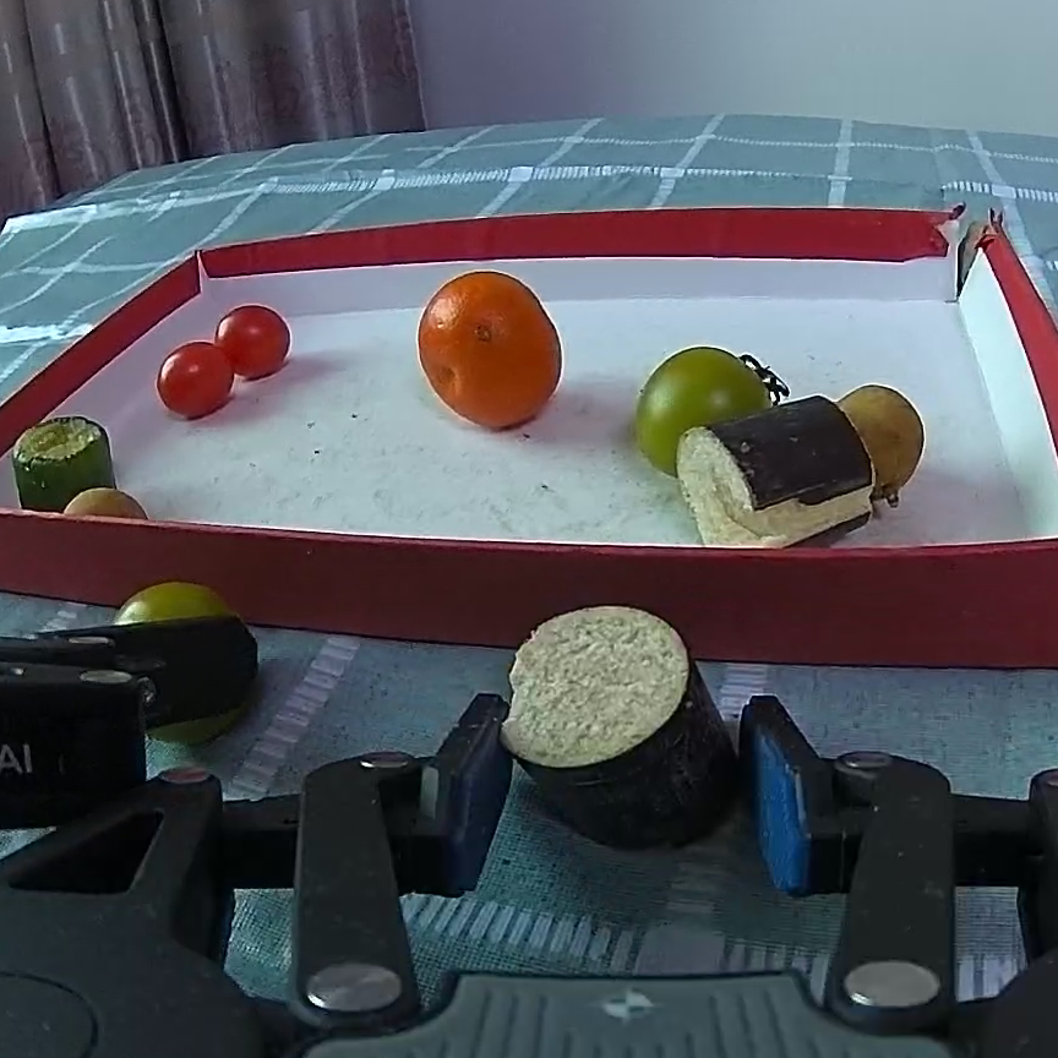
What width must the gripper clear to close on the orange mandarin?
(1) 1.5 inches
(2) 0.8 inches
(1)
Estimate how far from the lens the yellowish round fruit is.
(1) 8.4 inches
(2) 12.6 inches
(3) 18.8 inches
(1)
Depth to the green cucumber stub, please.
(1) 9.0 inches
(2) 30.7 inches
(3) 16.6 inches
(1)
